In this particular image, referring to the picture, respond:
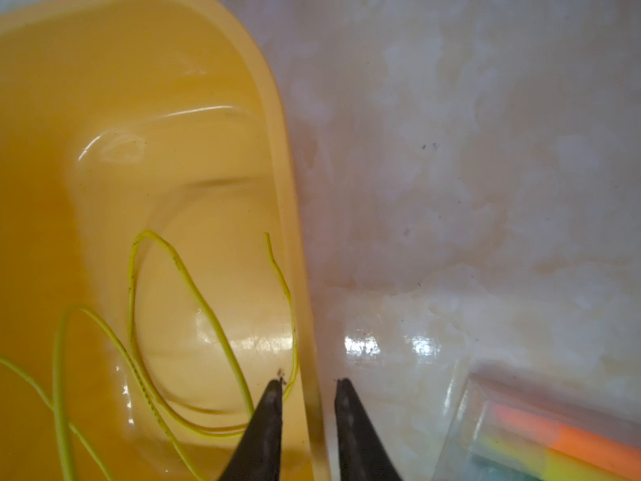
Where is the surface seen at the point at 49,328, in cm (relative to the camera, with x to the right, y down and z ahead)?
(-15.8, 4.8, 14.9)

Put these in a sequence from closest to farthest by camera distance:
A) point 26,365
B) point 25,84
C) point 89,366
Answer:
point 25,84, point 26,365, point 89,366

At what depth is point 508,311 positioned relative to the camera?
0.144 metres

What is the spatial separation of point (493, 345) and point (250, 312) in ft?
0.441

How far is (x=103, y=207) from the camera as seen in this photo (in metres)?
0.159

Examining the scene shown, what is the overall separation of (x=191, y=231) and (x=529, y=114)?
0.183m

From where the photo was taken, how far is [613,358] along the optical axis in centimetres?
14.1

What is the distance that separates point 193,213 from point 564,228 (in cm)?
19.4

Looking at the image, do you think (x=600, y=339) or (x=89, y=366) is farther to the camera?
(x=89, y=366)

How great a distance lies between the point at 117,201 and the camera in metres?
0.158

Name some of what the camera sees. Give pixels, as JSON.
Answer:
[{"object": "wire", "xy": [195, 294]}]

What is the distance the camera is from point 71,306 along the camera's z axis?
15.8 centimetres

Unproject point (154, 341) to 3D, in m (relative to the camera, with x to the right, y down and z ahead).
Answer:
(-0.107, 0.061, 0.168)

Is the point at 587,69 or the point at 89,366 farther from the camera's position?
the point at 89,366

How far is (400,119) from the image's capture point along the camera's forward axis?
13.8 cm

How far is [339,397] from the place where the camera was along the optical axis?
0.085 m

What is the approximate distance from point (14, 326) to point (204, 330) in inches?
3.80

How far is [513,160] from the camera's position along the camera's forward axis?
0.443ft
